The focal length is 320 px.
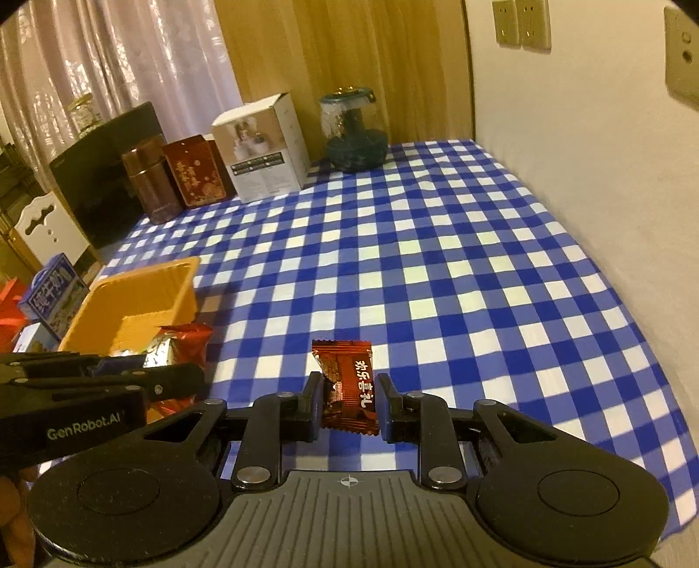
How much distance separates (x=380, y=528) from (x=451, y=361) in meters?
0.27

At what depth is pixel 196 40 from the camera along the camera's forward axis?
1020 mm

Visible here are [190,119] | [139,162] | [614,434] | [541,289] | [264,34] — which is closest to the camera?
[614,434]

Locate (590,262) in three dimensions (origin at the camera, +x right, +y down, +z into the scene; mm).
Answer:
(313, -52, 335)

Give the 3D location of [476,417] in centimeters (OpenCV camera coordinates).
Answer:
(3.5, 3.2, 8.2)

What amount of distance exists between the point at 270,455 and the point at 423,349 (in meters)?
0.26

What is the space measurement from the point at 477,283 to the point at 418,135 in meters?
0.48

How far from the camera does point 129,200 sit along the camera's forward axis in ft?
2.61

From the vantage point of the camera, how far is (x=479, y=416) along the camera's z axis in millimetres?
80

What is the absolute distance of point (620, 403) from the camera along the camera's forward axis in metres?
0.21

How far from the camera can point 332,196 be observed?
0.56 m

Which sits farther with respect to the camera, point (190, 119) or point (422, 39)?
point (190, 119)

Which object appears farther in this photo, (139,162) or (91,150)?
(91,150)

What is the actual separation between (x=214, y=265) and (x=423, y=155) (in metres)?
0.47

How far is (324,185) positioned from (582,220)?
0.46 m

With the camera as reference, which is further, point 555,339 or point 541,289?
point 541,289

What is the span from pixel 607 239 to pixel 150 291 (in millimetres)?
622

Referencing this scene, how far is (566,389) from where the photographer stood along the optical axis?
24.2cm

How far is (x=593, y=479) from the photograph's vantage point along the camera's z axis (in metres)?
0.04

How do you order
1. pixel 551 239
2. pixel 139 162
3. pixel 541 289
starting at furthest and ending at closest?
pixel 139 162 > pixel 551 239 > pixel 541 289

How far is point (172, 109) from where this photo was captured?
4.094 feet

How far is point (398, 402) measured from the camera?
0.323 feet

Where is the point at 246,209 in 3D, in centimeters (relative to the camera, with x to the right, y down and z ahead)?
(-20.0, -18.4, 60.4)
